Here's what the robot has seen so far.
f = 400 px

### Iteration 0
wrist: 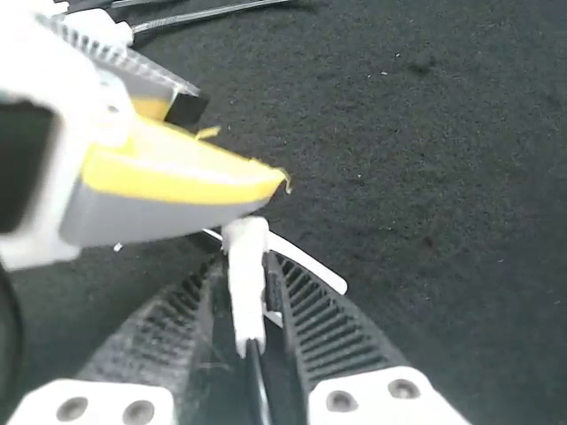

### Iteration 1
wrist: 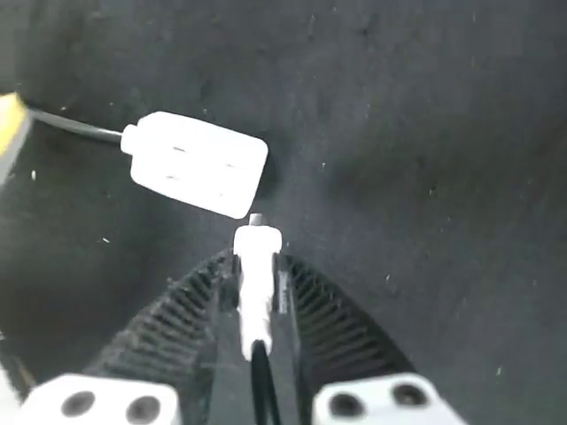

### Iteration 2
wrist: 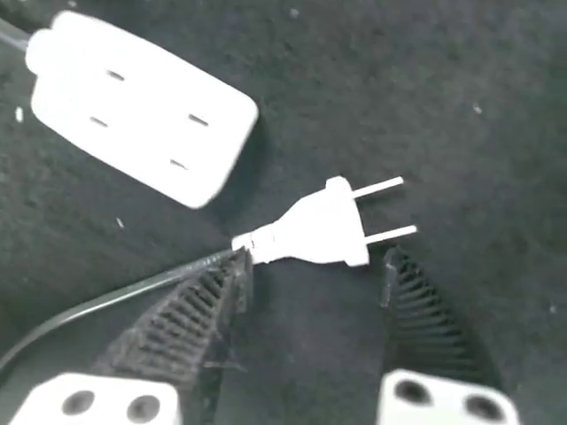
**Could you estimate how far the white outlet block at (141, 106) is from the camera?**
10.6 cm

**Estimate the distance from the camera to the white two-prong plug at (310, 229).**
11.4 cm

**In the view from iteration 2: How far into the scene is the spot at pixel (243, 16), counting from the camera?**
10.3 cm

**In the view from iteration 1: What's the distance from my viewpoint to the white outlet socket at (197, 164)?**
15.1 cm

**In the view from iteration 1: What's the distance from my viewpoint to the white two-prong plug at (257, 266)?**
12.6 cm

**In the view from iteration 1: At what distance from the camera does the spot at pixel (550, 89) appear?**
15.3 cm

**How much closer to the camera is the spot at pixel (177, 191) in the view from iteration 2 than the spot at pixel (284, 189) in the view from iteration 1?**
6.4 cm

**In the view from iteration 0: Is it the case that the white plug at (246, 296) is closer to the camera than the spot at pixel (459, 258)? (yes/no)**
yes

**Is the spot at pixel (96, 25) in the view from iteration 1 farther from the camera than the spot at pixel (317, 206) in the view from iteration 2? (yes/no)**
yes

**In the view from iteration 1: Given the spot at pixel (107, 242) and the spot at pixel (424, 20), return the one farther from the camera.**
the spot at pixel (107, 242)

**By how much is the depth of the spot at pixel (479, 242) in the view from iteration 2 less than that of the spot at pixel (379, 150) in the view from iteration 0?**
11.9 cm

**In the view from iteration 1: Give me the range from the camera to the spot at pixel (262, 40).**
15.3 cm

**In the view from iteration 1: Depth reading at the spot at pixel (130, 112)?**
16.6 cm

